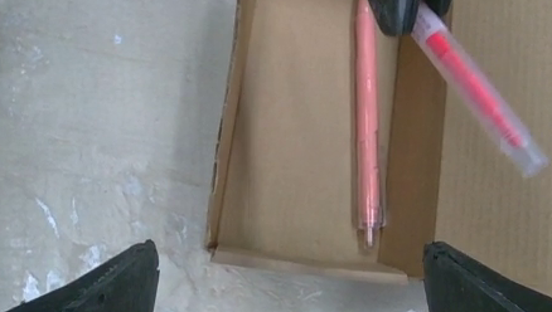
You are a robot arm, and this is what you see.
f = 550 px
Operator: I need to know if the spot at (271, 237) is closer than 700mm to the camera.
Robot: Yes
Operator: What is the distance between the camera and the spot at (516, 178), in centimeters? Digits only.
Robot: 23.9
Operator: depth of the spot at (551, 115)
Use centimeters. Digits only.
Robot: 23.8
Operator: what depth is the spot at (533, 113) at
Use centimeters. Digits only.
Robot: 24.2
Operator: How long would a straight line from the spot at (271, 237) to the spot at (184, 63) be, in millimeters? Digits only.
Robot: 106
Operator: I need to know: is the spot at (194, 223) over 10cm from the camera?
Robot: Yes
